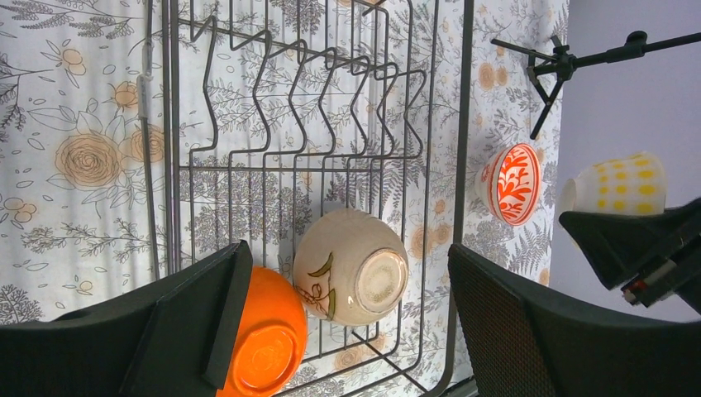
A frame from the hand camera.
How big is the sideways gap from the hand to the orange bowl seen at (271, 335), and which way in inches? 2.3in to the left
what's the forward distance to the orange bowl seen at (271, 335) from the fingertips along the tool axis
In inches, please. 0.5in
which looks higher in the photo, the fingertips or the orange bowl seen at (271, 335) the fingertips
